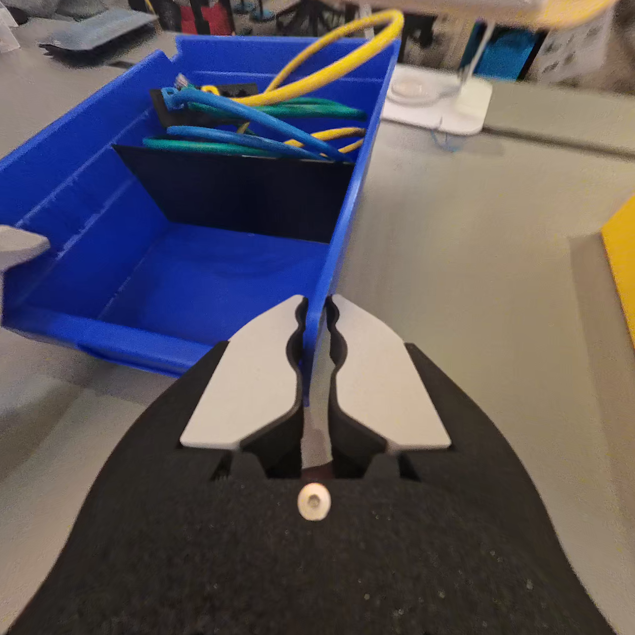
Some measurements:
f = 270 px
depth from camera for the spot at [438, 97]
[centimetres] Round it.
40 centimetres

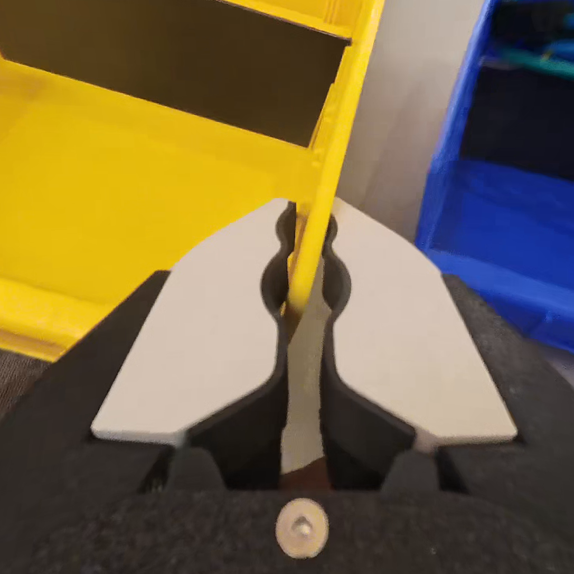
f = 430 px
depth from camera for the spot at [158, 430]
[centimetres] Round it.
7 centimetres

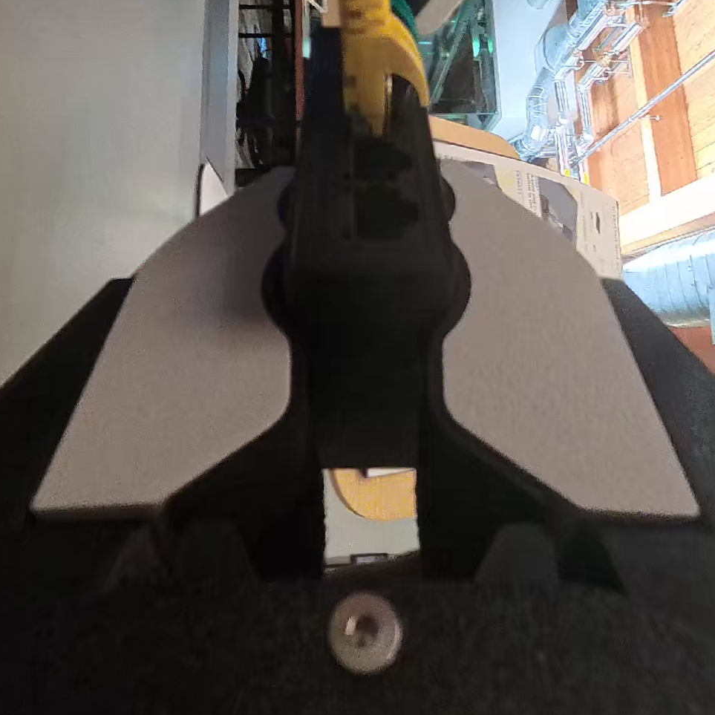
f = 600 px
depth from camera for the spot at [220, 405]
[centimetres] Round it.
8 centimetres

